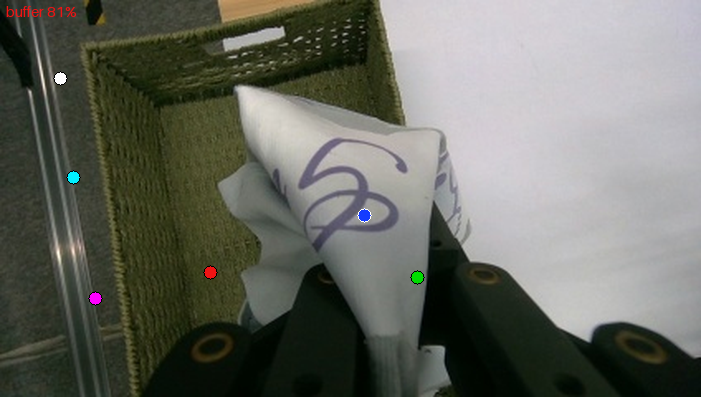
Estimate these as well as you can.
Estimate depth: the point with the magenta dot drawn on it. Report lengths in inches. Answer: 42.4 inches
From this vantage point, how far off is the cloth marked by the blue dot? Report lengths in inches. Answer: 2.9 inches
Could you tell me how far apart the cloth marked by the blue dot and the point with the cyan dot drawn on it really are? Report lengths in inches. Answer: 52.7 inches
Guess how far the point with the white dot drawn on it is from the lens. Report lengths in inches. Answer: 44.0 inches
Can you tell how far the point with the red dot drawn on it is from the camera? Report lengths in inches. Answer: 15.7 inches
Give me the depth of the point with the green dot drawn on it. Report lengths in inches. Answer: 2.9 inches
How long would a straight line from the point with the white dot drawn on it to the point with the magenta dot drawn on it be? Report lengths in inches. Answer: 27.3 inches
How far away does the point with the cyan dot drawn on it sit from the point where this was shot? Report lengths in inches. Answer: 43.3 inches
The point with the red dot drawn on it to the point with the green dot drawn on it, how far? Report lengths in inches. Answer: 14.6 inches
